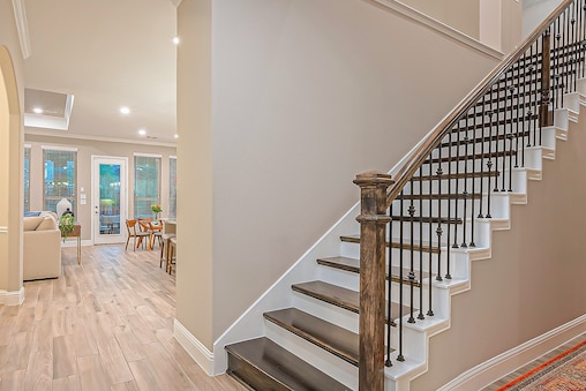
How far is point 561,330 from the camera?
9.90 feet

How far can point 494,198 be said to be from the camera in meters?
2.58

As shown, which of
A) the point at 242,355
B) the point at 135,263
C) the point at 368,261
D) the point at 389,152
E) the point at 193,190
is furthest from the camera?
the point at 135,263

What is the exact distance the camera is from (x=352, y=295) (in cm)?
246

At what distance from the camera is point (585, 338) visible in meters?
3.18

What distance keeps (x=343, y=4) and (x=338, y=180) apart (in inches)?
60.7

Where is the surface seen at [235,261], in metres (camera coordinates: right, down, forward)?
(-0.40, 0.46, 2.62)

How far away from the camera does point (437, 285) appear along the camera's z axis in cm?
207

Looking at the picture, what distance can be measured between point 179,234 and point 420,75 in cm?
289

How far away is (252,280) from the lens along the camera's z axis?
2.70 m

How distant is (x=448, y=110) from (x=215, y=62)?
2.82 metres

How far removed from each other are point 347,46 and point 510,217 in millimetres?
1920

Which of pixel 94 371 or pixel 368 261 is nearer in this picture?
pixel 368 261

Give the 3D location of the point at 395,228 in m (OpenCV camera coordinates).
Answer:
(0.89, 0.29, 3.23)

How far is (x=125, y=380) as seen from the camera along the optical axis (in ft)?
8.03

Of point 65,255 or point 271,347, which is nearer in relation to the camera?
point 271,347

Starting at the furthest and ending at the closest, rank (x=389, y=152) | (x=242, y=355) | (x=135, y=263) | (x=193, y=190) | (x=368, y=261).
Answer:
(x=135, y=263)
(x=389, y=152)
(x=193, y=190)
(x=242, y=355)
(x=368, y=261)

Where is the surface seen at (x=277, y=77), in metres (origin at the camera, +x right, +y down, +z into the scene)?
(-0.11, -0.88, 2.84)

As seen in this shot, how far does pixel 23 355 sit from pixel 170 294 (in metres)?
1.85

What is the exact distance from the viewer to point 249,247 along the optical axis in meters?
2.69

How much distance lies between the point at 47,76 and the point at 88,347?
4.05 meters

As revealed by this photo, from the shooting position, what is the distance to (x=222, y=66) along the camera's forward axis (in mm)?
2595

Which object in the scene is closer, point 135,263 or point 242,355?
point 242,355
